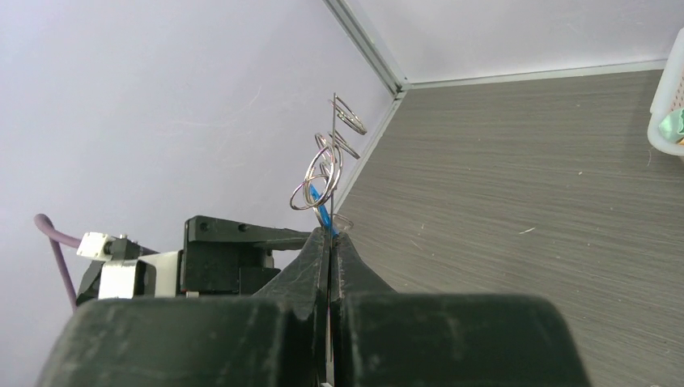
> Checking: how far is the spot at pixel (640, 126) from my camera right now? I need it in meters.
Close to 0.537 meters.
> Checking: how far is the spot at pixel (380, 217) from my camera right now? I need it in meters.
Close to 0.760 meters.
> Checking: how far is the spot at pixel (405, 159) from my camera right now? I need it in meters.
Close to 0.815 meters.
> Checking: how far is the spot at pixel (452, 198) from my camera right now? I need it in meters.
Close to 0.675 meters.
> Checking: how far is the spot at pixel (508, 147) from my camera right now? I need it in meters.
Close to 0.661 meters.
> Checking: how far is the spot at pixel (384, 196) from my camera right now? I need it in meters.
Close to 0.789 meters.
